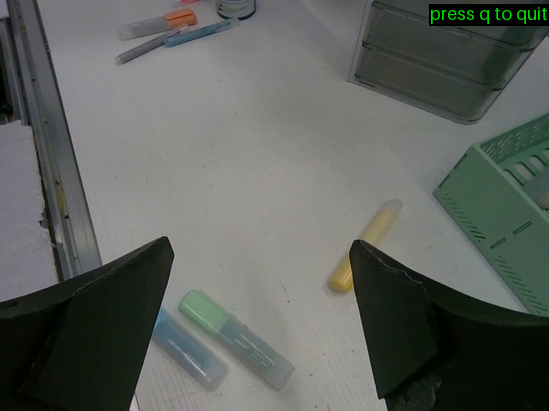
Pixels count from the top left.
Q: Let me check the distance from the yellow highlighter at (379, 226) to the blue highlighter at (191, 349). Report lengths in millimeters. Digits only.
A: 221
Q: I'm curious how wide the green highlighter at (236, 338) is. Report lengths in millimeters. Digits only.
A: 25
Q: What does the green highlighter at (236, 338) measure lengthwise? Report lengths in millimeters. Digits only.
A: 120
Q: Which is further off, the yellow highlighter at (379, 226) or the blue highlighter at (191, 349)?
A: yellow highlighter
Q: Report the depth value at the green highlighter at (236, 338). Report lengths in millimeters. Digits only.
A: 304
